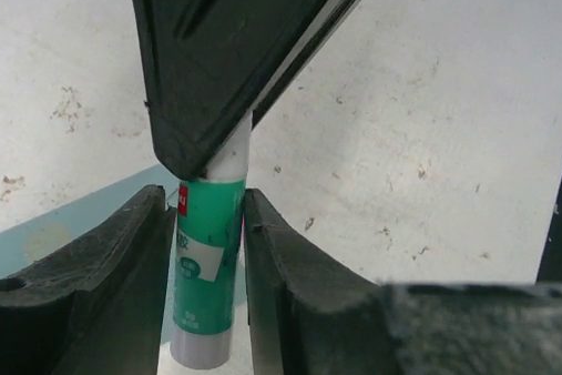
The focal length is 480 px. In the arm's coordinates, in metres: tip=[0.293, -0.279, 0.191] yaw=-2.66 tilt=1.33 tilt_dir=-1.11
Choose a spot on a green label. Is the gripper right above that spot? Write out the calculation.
Green label: pixel (210, 201)
Where the gripper would land: (202, 197)
Gap right in the picture ≈ 0.002 m
Gap up in the picture ≈ -0.008 m
Picture right, in the arm's axes = (cos(yaw), sin(yaw)) = (cos(-2.66), sin(-2.66)) = (-0.886, -0.463)
Picture up, in the arm's axes = (-sin(yaw), cos(yaw)) = (0.463, -0.886)
Move = gap right × picture right + gap up × picture up = 0.002 × (-0.886, -0.463) + (-0.008) × (0.463, -0.886) = (-0.005, 0.006) m
Goal = tip + move = (0.293, -0.279) + (-0.005, 0.006) = (0.288, -0.273) m
Distance to move = √((-0.005)² + 0.006²) = 0.008 m
Lined up (within 0.02 m)? 0.008 < 0.02, so yes
